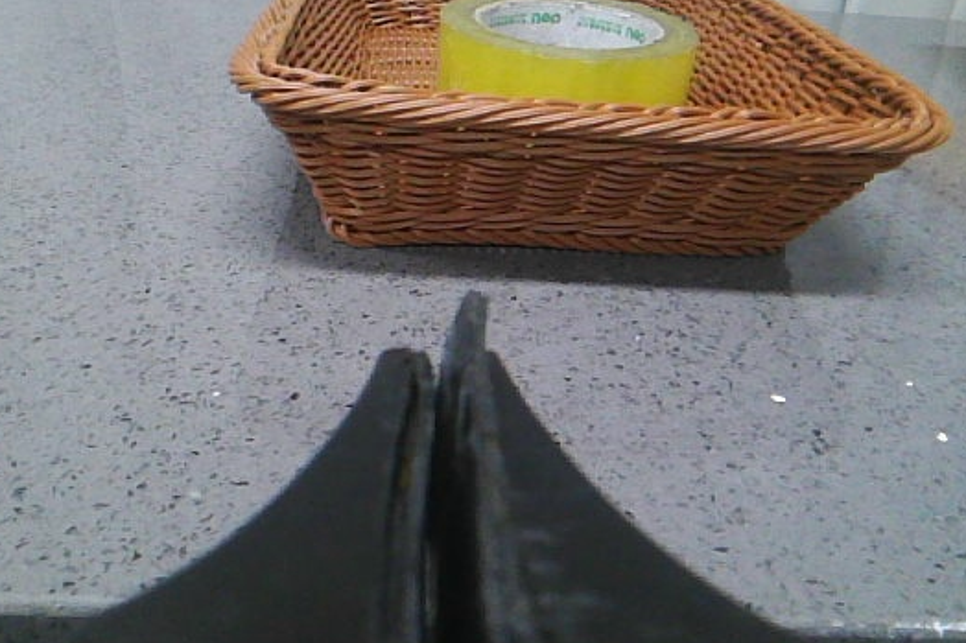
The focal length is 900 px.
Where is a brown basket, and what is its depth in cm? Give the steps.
Position in the image: (791, 120)
Endpoints: (236, 82), (931, 102)
Size in the image = √((931 - 236)² + (102 - 82)²) = 695 px
Actual size ≈ 23.2 cm
Depth = focal length × actual size / size in the image = 900 × 23.2 / 695 = 30.0 cm
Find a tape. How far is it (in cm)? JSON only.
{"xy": [596, 28], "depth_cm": 42.2}
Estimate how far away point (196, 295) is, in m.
0.289
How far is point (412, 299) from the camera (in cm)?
29.5
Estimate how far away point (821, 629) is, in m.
0.190
